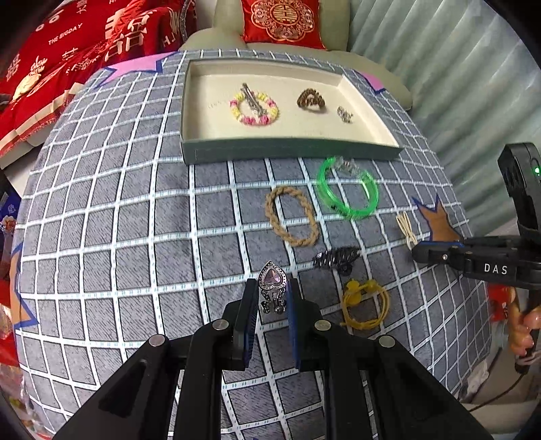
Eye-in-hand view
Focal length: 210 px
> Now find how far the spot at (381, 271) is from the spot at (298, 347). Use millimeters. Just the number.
166
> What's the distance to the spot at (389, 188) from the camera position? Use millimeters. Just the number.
246
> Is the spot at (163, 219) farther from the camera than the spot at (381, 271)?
No
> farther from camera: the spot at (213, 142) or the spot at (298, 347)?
spot at (213, 142)
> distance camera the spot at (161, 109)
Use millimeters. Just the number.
215
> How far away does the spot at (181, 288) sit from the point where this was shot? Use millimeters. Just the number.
148
